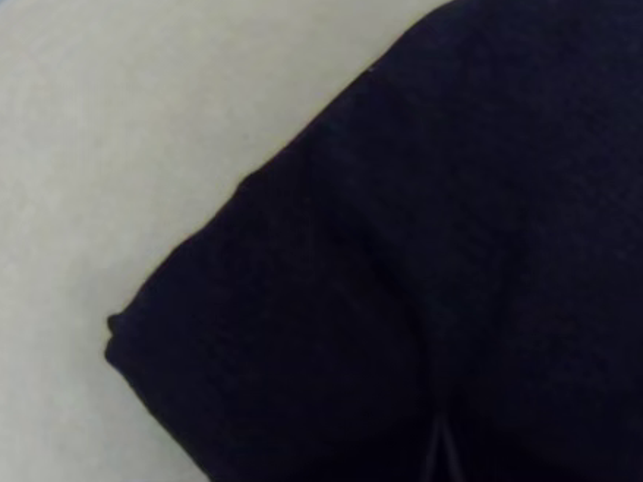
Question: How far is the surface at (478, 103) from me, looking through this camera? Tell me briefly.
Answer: The surface at (478, 103) has a depth from the camera of 11.7 cm.

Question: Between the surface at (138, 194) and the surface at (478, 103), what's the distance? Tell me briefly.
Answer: A string stretched from the surface at (138, 194) to the surface at (478, 103) would measure 8.5 cm.

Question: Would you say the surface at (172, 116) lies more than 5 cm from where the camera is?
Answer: Yes

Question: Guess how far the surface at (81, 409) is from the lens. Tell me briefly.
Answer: From the viewpoint of this photo, the surface at (81, 409) is 10.2 cm away.

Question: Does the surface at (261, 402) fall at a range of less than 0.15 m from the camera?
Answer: Yes

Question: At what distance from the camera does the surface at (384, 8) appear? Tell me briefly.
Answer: The surface at (384, 8) is at a depth of 12.9 cm.

